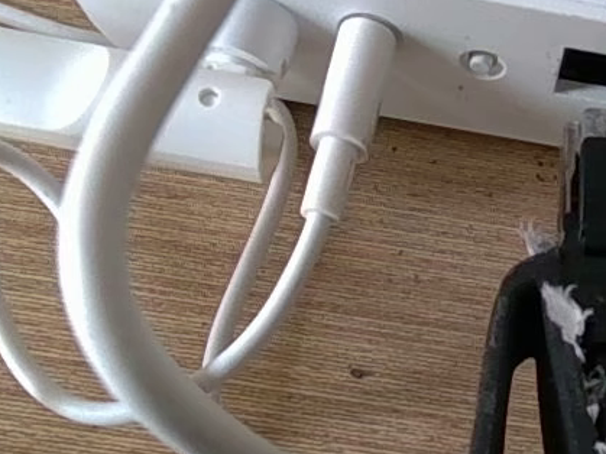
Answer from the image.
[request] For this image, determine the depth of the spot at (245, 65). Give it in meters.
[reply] 0.142 meters
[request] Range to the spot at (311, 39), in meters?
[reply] 0.147 meters
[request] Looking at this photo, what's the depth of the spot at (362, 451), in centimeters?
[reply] 14.1 centimeters
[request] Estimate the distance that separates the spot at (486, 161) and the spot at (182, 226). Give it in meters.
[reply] 0.050 meters
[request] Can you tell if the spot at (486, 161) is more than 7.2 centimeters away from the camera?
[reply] Yes
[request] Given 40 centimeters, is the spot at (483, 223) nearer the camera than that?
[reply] Yes
